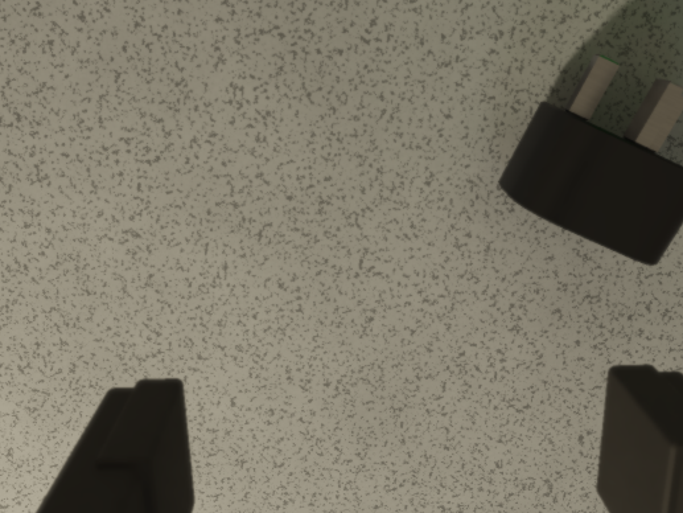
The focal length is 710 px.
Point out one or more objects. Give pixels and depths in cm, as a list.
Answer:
- charger (605, 169): 17.4 cm

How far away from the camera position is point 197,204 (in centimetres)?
21.3

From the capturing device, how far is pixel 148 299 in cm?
22.3

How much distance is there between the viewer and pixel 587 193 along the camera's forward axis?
17.6 centimetres

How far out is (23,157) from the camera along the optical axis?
0.680 feet

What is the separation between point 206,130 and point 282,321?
6.4 cm

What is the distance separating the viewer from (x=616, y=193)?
0.176m

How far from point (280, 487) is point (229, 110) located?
130 millimetres

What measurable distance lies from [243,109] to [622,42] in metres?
0.108

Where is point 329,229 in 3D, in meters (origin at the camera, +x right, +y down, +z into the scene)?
(-0.004, -0.008, 0.216)

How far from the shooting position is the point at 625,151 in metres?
0.172

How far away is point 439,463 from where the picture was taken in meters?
0.245

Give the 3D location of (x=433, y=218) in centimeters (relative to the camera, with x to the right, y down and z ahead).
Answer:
(2.8, -1.1, 21.5)

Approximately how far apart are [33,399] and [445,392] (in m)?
0.137

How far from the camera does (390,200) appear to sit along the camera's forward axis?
213mm
